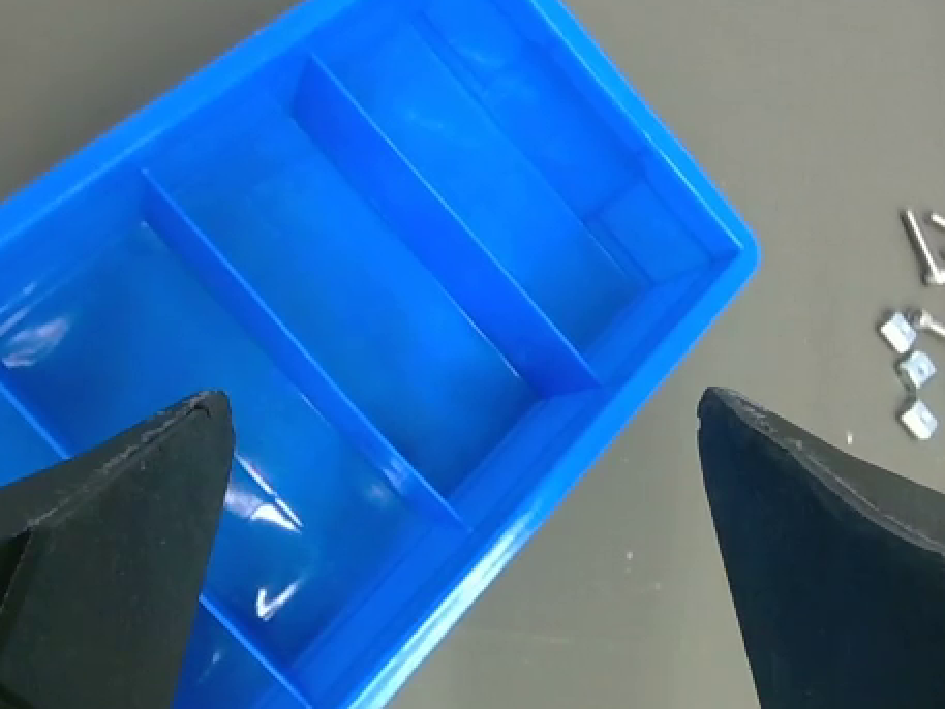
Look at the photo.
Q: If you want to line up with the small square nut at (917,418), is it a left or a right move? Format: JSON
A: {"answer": "right"}
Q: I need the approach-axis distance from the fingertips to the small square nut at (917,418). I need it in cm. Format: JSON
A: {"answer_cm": 17.0}
